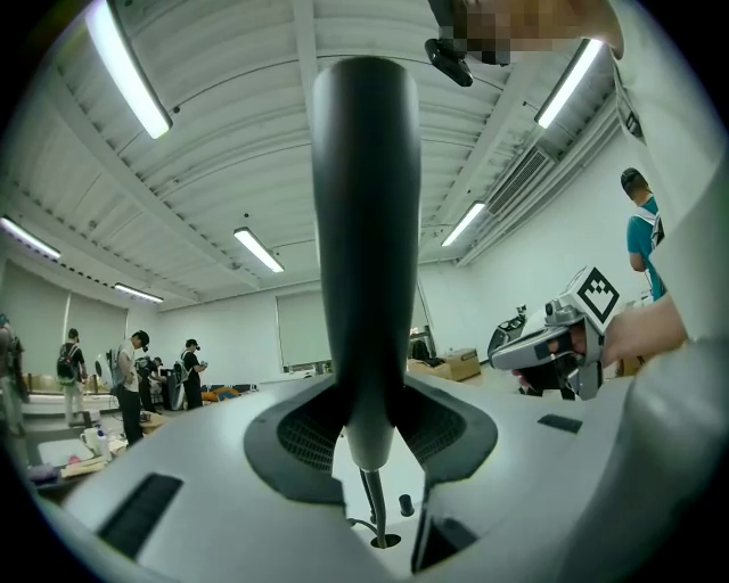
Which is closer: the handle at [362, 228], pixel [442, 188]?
handle at [362, 228]

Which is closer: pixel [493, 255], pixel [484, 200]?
pixel [484, 200]

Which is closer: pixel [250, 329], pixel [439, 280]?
pixel [250, 329]

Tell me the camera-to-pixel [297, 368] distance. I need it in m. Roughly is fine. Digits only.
3.3

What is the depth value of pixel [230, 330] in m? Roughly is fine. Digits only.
3.3

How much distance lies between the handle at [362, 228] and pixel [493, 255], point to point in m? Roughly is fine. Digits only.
4.4

